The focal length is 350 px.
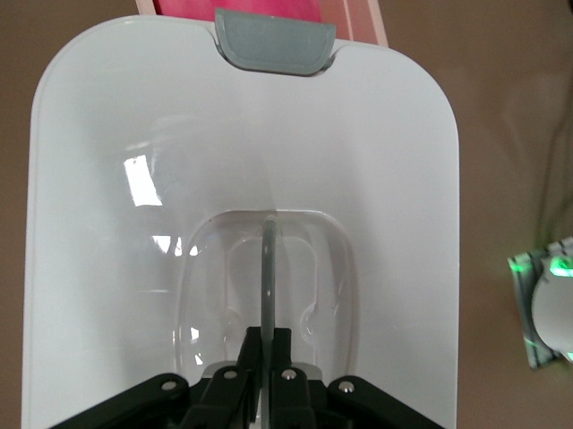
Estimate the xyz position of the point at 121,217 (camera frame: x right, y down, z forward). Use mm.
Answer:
(-90, 0, 186)

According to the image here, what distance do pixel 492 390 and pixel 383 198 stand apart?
0.524m

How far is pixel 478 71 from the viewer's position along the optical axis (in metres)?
0.585

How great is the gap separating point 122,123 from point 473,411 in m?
0.628

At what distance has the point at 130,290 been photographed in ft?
0.607

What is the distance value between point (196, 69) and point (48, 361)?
16.7cm

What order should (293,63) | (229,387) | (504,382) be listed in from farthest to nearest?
(504,382)
(293,63)
(229,387)

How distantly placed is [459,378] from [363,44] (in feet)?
1.747

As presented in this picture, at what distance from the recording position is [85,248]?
17.9 cm

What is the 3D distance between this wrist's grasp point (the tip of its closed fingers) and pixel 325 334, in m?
0.052

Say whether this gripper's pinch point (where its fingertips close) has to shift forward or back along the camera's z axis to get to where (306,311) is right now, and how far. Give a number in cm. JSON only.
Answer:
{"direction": "forward", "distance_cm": 3.8}

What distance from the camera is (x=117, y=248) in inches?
7.27

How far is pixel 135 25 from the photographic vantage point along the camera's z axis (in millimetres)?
181

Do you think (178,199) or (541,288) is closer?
(178,199)

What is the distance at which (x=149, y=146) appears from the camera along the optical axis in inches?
7.45

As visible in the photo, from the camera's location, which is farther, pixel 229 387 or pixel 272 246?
pixel 272 246

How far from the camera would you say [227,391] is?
0.351 ft

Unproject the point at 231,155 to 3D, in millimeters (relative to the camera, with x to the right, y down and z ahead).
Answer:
(-33, -36, 197)

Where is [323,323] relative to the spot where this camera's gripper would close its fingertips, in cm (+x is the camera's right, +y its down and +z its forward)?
(3.1, 0.0, 4.1)

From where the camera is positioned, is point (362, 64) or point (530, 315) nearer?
point (362, 64)

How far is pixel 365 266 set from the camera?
210 millimetres

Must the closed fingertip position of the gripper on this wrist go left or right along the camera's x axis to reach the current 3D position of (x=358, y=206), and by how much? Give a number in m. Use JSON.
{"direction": "right", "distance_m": 0.052}

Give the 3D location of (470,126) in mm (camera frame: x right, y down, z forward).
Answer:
(301, -153, 572)

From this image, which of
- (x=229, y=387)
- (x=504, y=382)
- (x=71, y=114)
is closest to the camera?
(x=229, y=387)

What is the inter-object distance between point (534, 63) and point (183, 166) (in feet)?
2.333

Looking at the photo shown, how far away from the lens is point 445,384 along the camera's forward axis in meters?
0.212

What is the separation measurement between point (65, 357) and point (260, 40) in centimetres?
19.5
